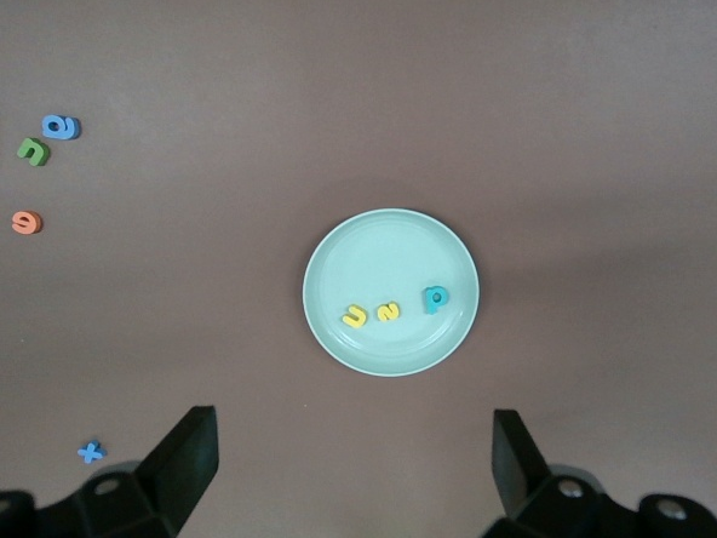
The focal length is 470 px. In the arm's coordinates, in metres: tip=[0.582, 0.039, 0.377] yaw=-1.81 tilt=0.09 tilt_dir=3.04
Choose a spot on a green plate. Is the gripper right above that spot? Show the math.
Green plate: at (353, 249)
Going straight down, the gripper lands at: (373, 234)
Error right in the image: about -0.024 m
Error up in the image: about -0.016 m
Image right, in the arm's axes = (cos(yaw), sin(yaw)) = (cos(-1.81), sin(-1.81)) = (-0.237, -0.972)
Image up, in the arm's axes = (-sin(yaw), cos(yaw)) = (0.972, -0.237)
Move = error right * image right + error up * image up = -0.024 * (-0.237, -0.972) + (-0.016) * (0.972, -0.237) = (-0.010, 0.027) m
Goal = tip + move = (0.582, 0.039) + (-0.010, 0.027) = (0.572, 0.066) m
Length of the move = sqrt((-0.010)^2 + 0.027^2) = 0.029 m
Lined up (within 0.02 m)? 0.029 >= 0.02, so no
